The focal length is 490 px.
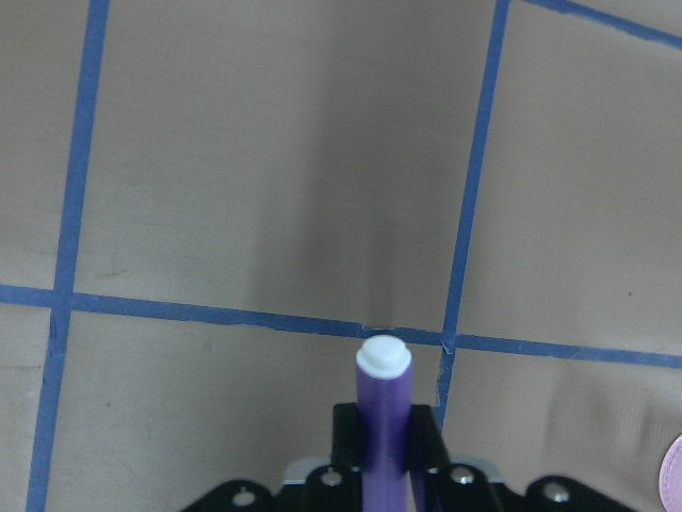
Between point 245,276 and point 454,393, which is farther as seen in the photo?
point 454,393

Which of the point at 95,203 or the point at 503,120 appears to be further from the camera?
the point at 503,120

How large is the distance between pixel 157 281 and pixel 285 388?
4.05 inches

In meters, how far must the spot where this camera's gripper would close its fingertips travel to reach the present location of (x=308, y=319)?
0.158

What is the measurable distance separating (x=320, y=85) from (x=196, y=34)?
7.7 cm

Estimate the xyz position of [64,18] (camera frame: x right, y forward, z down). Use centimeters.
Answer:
(-15.3, 26.9, -13.1)

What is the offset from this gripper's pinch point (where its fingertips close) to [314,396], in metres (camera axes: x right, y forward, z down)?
(-0.031, 0.158, 0.032)

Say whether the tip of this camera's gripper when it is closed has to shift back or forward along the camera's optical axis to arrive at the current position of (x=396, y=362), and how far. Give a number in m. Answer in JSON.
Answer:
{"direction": "back", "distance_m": 0.026}

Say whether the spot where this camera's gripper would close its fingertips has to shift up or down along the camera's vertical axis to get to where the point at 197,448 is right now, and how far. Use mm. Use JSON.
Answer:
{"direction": "down", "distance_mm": 59}

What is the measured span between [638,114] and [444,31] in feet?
0.534

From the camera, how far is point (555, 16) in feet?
1.120

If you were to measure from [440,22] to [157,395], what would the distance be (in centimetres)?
29.3

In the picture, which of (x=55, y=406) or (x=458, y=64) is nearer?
(x=55, y=406)

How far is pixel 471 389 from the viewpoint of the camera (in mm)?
346

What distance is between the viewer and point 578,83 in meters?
0.349

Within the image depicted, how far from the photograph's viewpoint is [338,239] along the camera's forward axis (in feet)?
1.033

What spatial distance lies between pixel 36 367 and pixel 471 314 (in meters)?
0.270

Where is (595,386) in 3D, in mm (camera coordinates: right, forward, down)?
(189, 371, 97)

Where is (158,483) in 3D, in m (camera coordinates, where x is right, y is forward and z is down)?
(-0.112, 0.298, 0.136)

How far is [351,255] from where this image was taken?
1.042 feet

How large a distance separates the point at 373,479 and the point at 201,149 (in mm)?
230

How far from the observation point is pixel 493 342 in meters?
0.347

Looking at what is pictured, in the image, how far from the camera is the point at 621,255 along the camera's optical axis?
369 mm

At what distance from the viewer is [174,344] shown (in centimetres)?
29.5

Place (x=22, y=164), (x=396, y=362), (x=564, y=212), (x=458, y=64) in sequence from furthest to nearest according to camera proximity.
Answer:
(x=564, y=212) > (x=458, y=64) > (x=22, y=164) > (x=396, y=362)

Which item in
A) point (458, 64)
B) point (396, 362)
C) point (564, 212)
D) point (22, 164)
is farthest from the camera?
point (564, 212)

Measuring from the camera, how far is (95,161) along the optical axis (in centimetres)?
27.8
